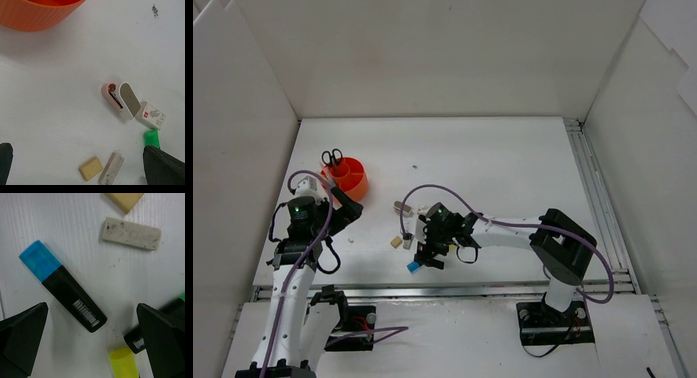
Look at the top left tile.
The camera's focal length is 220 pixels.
**I'm about to grab the beige eraser at <90, 167>. How wide is it?**
About 34 mm.

**Any idea how far the grey eraser at <110, 169> is from the holder at <29, 9>?**
Roughly 244 mm in a straight line.

